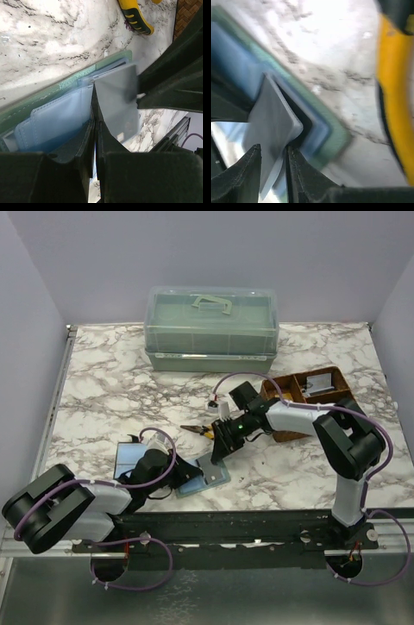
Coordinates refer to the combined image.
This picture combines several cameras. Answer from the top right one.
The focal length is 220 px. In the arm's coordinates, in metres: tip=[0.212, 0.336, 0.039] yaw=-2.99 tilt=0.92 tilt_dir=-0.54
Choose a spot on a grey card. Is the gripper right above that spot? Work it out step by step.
Grey card: at (270, 119)
Going straight down, the gripper lands at: (283, 145)
Gap right in the image ≈ -0.016 m
Gap up in the image ≈ 0.016 m
Image right, in the arm's axes = (cos(yaw), sin(yaw)) = (cos(-2.99), sin(-2.99)) = (-0.989, -0.151)
Image up, in the arm's axes = (-sin(yaw), cos(yaw)) = (0.151, -0.989)
Move = gap right × image right + gap up × image up = -0.016 × (-0.989, -0.151) + 0.016 × (0.151, -0.989) = (0.018, -0.013) m
Goal = tip + move = (0.212, 0.336) + (0.018, -0.013) = (0.230, 0.323) m
Length of the move = √(0.018² + (-0.013)²) = 0.022 m
Lined up (within 0.02 m)? 0.022 ≥ 0.02, so no
